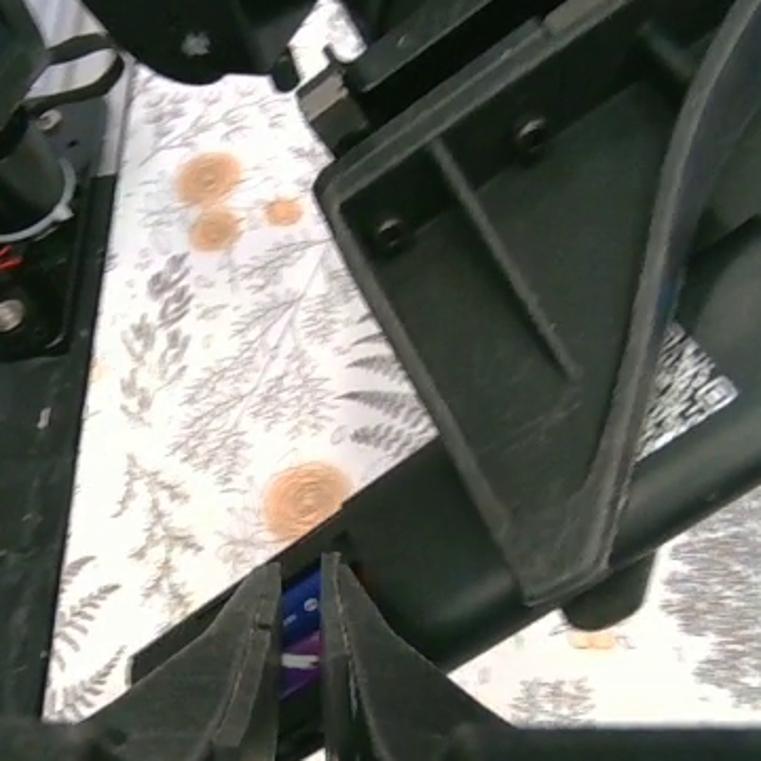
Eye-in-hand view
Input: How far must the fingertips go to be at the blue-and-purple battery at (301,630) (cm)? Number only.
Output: 1.0
